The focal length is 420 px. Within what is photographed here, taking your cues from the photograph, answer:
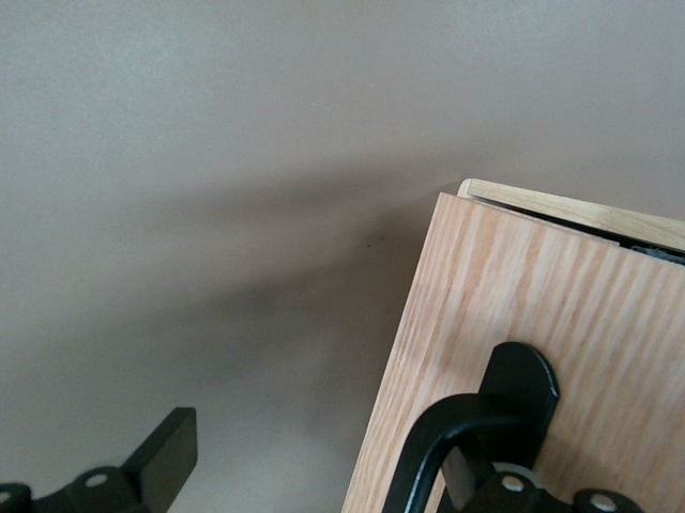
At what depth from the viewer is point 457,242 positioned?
0.226 m

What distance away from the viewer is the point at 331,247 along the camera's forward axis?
37.0 cm

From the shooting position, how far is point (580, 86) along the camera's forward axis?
403mm

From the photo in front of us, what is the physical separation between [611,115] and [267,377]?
17.23 inches

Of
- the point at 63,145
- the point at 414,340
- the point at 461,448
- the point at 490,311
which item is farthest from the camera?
the point at 63,145

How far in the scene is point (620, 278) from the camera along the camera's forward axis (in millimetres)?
142

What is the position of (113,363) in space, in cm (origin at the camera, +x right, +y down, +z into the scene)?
(-18.9, 8.3, 33.6)

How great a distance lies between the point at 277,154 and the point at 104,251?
150mm

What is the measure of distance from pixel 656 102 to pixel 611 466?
18.01 inches

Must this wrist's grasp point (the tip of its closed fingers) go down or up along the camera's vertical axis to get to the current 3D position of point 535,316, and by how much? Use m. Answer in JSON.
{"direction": "up", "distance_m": 0.030}

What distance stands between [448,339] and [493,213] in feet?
0.226

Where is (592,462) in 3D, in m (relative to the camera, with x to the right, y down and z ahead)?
(0.085, 0.069, 0.142)

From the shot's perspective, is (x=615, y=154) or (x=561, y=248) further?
(x=615, y=154)

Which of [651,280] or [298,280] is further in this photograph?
[298,280]

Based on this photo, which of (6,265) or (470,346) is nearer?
(470,346)

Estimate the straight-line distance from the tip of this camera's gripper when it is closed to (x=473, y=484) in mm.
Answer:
72

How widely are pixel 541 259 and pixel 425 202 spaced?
221mm

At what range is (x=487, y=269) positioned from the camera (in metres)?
0.201

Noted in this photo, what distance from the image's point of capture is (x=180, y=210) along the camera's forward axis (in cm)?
31.8

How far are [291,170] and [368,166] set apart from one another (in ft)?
0.221

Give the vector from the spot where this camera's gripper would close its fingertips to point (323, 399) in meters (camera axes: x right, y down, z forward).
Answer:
(-0.010, 0.086, 0.256)

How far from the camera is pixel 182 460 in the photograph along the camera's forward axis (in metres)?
0.136

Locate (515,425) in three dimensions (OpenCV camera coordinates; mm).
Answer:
(66, 64, 161)

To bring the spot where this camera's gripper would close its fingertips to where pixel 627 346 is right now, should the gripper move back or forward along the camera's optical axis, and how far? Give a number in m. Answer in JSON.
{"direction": "back", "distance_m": 0.027}

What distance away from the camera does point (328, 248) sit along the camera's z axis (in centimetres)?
36.9

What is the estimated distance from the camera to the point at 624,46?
40.4cm

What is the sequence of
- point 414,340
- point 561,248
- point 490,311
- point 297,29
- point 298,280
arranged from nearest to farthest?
point 561,248 < point 490,311 < point 414,340 < point 297,29 < point 298,280
